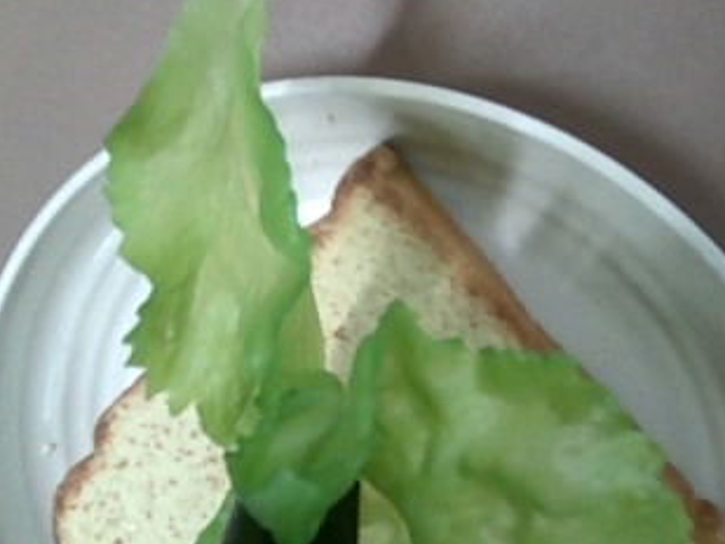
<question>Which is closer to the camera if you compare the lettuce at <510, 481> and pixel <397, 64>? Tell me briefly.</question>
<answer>Should be the lettuce at <510, 481>.</answer>
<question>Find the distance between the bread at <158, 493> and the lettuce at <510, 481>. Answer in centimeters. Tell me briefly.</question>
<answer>I get 10.2cm.</answer>
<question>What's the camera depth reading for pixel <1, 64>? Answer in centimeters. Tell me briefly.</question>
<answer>Its depth is about 23.5cm.</answer>
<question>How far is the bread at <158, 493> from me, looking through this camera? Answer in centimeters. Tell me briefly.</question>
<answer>Roughly 21.9cm from the viewpoint.</answer>
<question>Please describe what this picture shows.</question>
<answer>The picture shows green, lettuce-like leaves held above a pale plate on which there is speckled bread with a brown crust.</answer>
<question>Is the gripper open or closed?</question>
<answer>It appears closed on the leaves.</answer>
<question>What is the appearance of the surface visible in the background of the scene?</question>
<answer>The background surface is plain and greyish-brown.</answer>
